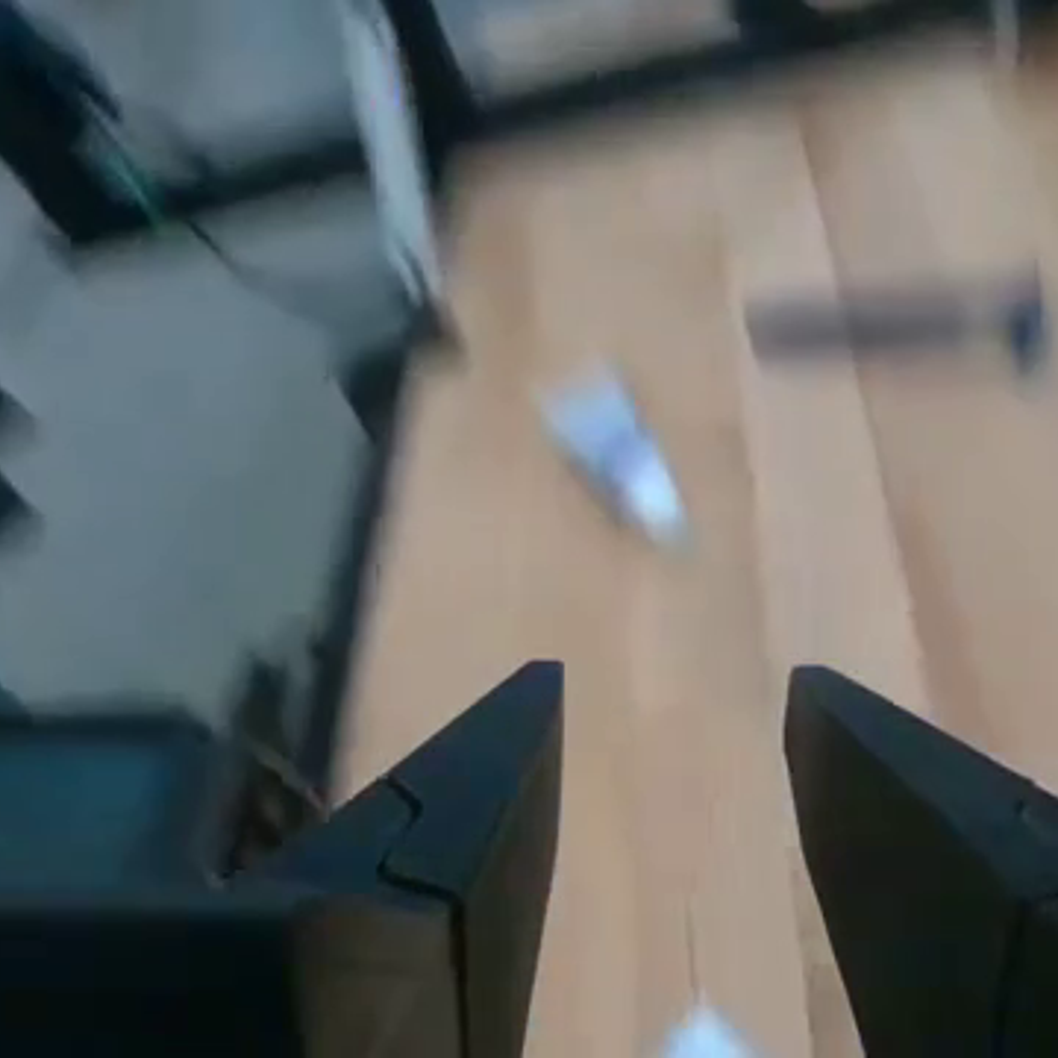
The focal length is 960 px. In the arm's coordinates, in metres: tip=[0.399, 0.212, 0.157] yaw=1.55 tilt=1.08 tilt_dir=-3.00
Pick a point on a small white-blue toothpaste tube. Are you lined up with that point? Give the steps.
Small white-blue toothpaste tube: pixel (595, 424)
Where the gripper would land, going straight down: (840, 1029)
Offset right in the picture ≈ -0.060 m
Offset up in the picture ≈ 0.215 m
Picture right, in the arm's axes = (cos(yaw), sin(yaw)) = (cos(1.55), sin(1.55)) = (0.021, 1.000)
Picture up, in the arm's axes = (-sin(yaw), cos(yaw)) = (-1.000, 0.021)
Move = offset right · picture right + offset up · picture up = -0.060 · (0.021, 1.000) + 0.215 · (-1.000, 0.021) = (-0.216, -0.055) m
Goal = tip + move = (0.399, 0.212) + (-0.216, -0.055) = (0.183, 0.157) m
Length of the move = √((-0.216)² + (-0.055)²) = 0.223 m
Lined up (within 0.02 m)? 0.223 ≥ 0.02, so no
